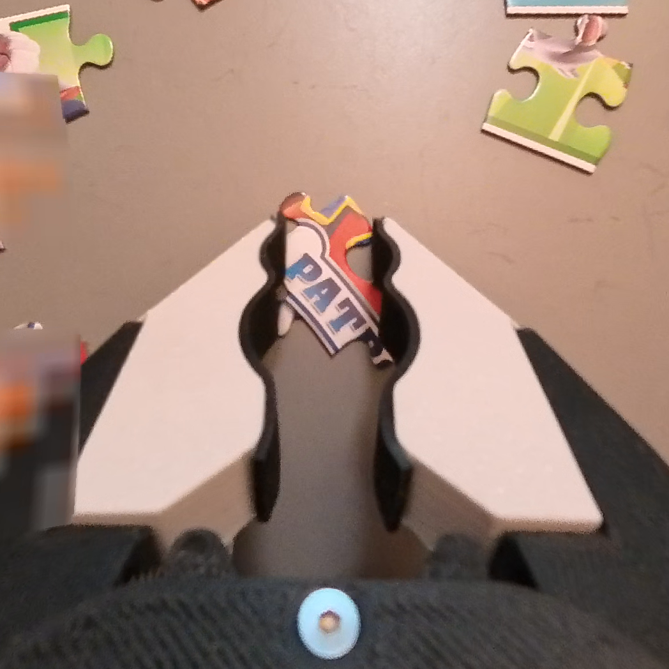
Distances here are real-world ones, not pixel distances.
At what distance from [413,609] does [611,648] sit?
0.060 feet

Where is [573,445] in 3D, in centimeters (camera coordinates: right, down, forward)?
(3.3, 1.5, 7.5)

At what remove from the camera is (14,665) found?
5.2 centimetres

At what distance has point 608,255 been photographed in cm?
15.1

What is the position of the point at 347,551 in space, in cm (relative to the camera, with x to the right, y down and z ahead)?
(0.4, 5.7, 15.1)

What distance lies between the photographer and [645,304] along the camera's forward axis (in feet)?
0.493

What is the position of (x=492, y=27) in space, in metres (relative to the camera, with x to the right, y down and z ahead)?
(0.052, -0.101, 0.154)

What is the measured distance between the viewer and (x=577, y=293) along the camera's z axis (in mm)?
151

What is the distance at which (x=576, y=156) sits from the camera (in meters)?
0.151

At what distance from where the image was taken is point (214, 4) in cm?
15.7

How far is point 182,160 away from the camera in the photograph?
0.156 m

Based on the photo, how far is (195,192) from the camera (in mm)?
155

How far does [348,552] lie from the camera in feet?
0.495
